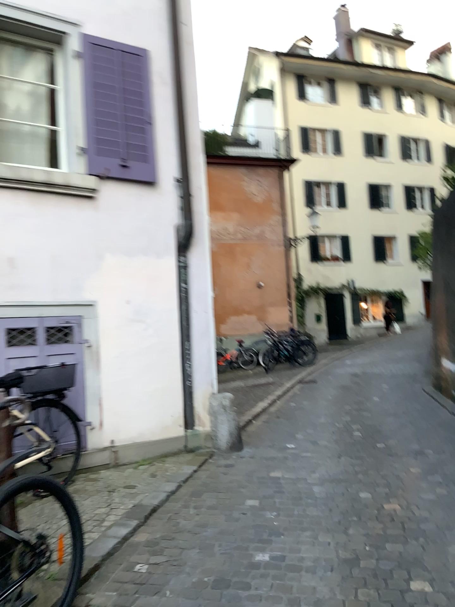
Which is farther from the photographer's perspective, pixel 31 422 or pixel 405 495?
pixel 31 422

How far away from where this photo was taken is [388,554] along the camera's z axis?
2688 mm

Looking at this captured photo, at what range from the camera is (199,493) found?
3.67 m

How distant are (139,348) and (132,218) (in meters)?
1.24

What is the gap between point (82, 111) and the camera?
4.59 meters

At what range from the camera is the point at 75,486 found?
378 cm

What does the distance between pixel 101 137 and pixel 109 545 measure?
3.43 m

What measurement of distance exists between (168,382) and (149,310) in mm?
702

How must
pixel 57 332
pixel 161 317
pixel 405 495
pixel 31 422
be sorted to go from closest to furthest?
pixel 405 495 < pixel 31 422 < pixel 57 332 < pixel 161 317

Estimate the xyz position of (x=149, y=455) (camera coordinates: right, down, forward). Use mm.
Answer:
(-686, 1407, 4496)

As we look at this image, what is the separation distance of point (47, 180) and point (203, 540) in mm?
3127

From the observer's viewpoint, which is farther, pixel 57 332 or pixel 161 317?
pixel 161 317

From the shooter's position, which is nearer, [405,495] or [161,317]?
[405,495]

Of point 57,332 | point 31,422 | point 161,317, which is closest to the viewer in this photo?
point 31,422

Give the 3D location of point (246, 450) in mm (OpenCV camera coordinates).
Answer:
(185, 1422, 4684)

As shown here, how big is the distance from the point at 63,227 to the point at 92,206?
13.7 inches

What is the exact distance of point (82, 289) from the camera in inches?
175

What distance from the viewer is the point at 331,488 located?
3676 mm

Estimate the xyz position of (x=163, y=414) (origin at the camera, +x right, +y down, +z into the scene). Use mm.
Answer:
(-592, 1108, 4750)

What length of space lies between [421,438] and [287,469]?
157 centimetres

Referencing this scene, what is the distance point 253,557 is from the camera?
271 cm

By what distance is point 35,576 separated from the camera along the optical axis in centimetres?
240

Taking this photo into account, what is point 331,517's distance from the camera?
10.5 ft
